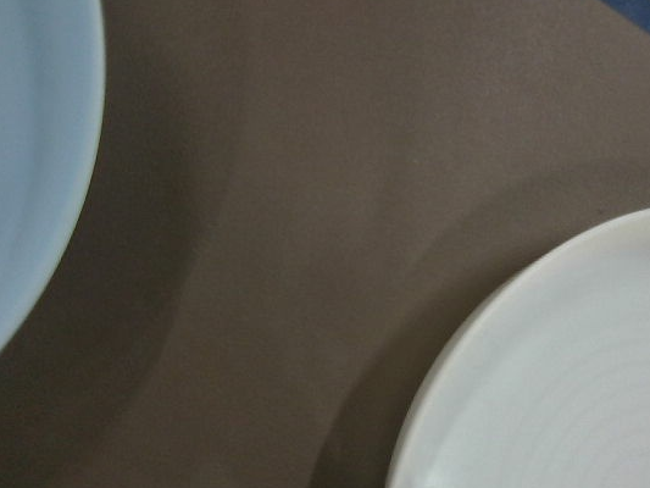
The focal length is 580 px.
[request] Point (x=164, y=464) and point (x=611, y=57): distance? (in cm) Leave out the unit.
[reply] 16.6
[request] What's the depth of point (x=262, y=223) in this frame? (in cm) Leave out the unit.
[reply] 14.3
[request] In three-dimensional space, how far apart are point (x=317, y=305) and the pale-blue plate at (x=5, y=150)? (in cm) Leave out the unit.
[reply] 7.7
[request] Tell me how far into the scene the pale-blue plate at (x=5, y=150) sits, measured from the camera. (in cm) Leave out the unit.
[reply] 12.4
[request] So how far away from us is point (x=298, y=16) in this picture? (in cm) Leave out the unit.
[reply] 14.5
